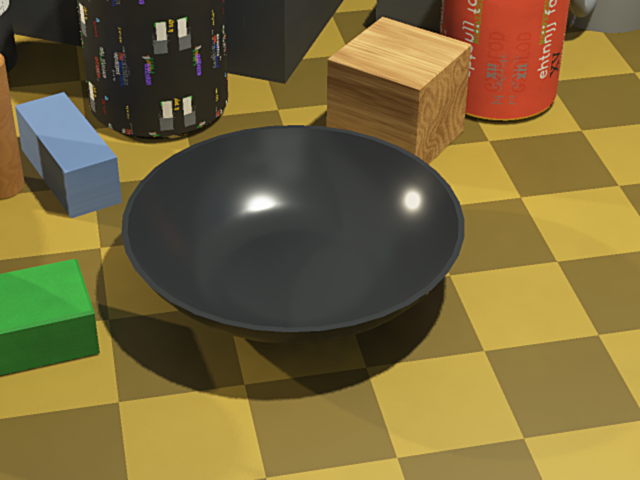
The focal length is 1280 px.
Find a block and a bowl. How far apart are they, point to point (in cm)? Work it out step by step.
Block: pixel (69, 154), depth ≈ 68.5 cm
Bowl: pixel (293, 232), depth ≈ 67.5 cm
Offset in the image plane ≈ 12.7 cm
Depth offset = 68.5 - 67.5 = 1.0 cm
Straight-line distance = √(offset in the image plane² + depth offset²) = √(12.7² + 1.0²) = 12.7 cm
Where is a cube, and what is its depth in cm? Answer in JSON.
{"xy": [400, 87], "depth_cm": 69.2}
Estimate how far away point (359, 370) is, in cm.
59.8
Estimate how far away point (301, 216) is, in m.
0.684
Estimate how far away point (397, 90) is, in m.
0.695
